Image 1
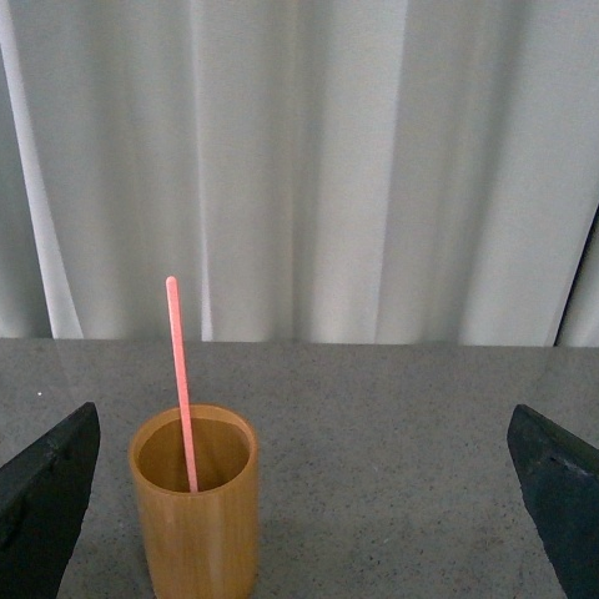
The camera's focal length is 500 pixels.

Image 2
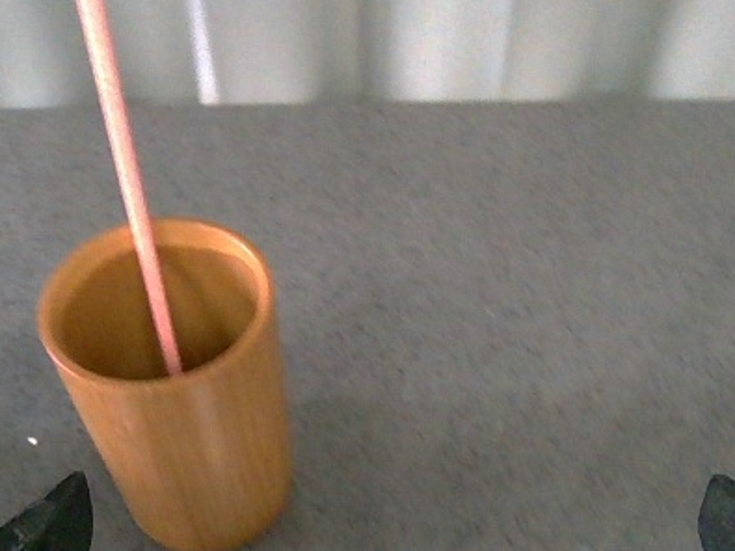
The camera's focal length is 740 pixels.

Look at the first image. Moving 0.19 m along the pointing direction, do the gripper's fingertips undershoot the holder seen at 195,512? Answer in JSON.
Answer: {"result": false}
